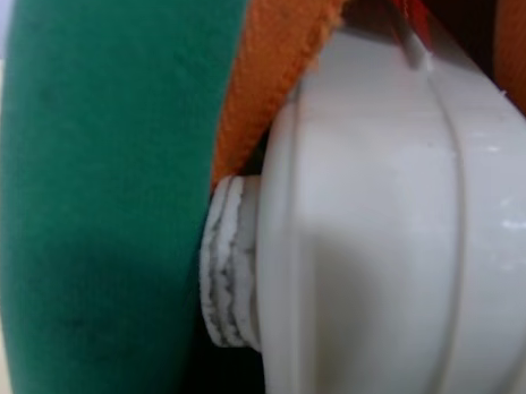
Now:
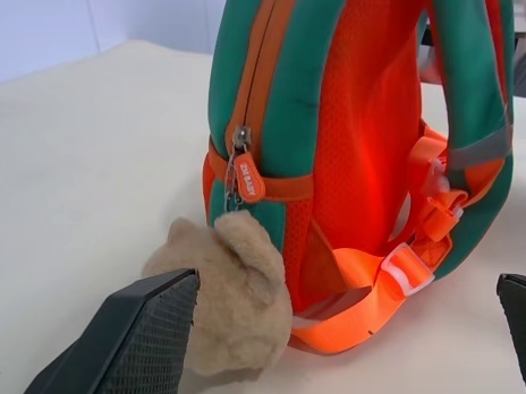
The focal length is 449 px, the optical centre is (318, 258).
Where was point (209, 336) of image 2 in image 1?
out of view
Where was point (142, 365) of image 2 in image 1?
on the gripper
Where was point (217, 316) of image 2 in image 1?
out of view
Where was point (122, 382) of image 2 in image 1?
on the gripper
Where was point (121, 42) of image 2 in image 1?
out of view
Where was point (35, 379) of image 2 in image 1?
on the gripper
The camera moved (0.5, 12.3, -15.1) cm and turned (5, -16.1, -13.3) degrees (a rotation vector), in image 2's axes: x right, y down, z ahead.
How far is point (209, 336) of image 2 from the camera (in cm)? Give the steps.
Same point in image 1: out of view, so can't triangulate
Depth by eye ≈ 18.0 cm
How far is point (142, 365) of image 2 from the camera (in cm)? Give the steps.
Same point in image 1: it moves with the camera, so can't triangulate
Depth by eye ≈ 7.2 cm
